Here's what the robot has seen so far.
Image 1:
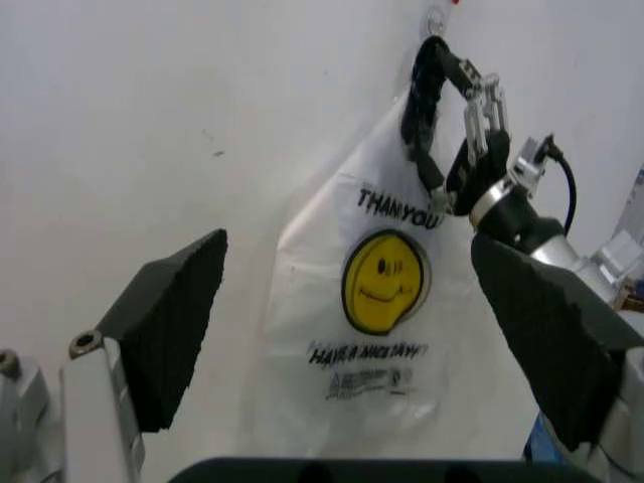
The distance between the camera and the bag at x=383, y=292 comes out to four hundred forty-four millimetres.
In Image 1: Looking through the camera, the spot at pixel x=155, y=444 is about four hundred fifty-nine millimetres away.
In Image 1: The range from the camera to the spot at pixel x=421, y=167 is four hundred twenty-three millimetres.
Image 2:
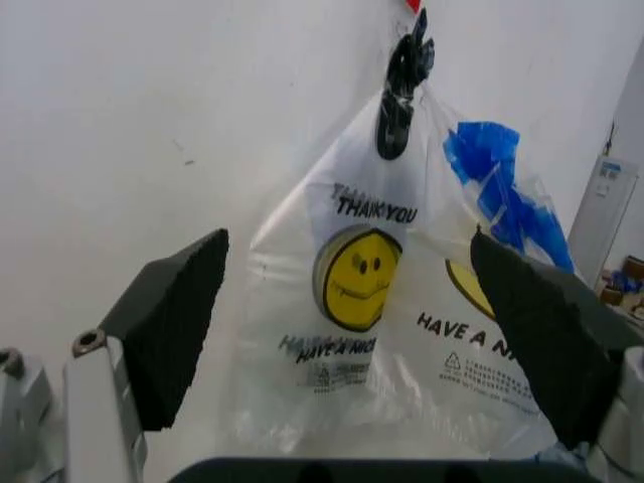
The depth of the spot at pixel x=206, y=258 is one hundred nine millimetres.
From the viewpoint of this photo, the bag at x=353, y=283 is four hundred fifty-seven millimetres away.
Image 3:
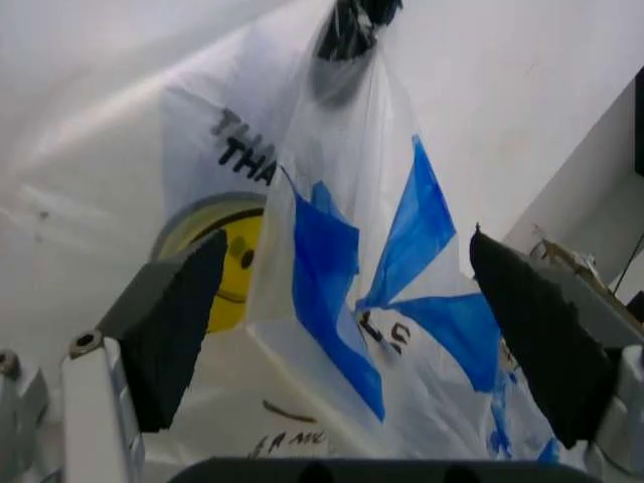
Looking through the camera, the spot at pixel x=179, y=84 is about two hundred seven millimetres away.
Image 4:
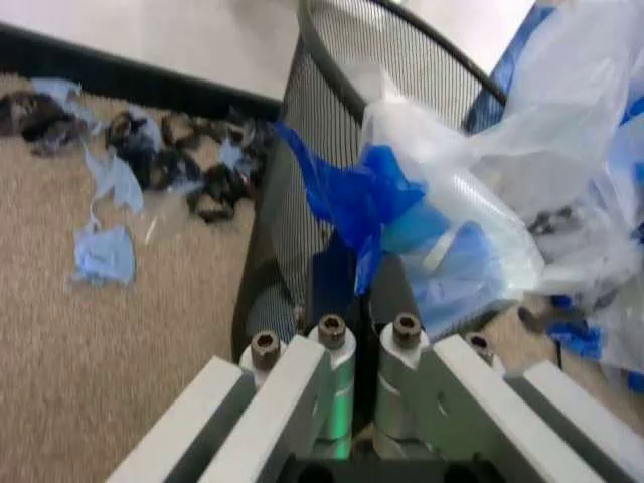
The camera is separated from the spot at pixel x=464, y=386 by sixty-six millimetres.
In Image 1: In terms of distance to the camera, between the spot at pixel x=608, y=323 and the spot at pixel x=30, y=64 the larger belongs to the spot at pixel x=30, y=64.
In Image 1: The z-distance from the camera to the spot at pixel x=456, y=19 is four hundred thirty-three millimetres.
